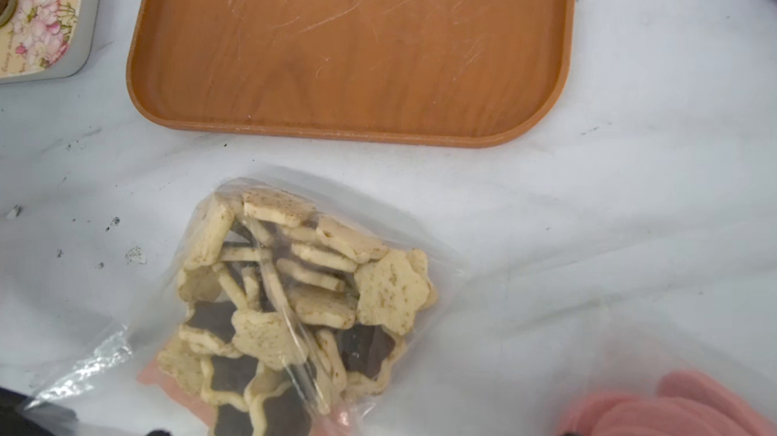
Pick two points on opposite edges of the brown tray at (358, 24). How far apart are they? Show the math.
Physical span ≈ 22.2 cm
Opposite edges: (136, 25), (572, 25)
Span in the image = 572 - 136 = 436 px
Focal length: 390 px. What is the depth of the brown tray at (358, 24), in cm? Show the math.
Depth = focal length * physical span / span in the image = 390 * 22.2 / 436 = 19.9 cm
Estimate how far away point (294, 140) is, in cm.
19.9
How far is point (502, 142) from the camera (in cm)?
16.4
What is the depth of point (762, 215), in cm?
14.9
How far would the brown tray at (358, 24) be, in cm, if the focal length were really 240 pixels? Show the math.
Depth = focal length * physical span / span in the image = 240 * 22.2 / 436 = 12.2 cm
